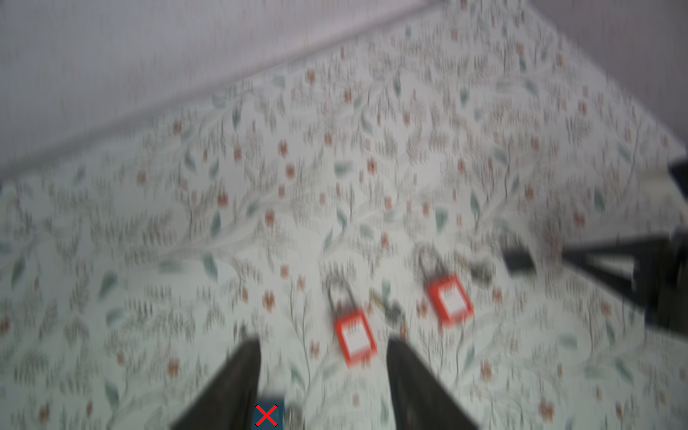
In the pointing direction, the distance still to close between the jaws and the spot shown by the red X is 8.1 centimetres.
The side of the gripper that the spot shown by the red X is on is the left.
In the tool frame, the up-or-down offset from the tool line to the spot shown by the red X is 21.2 centimetres down.
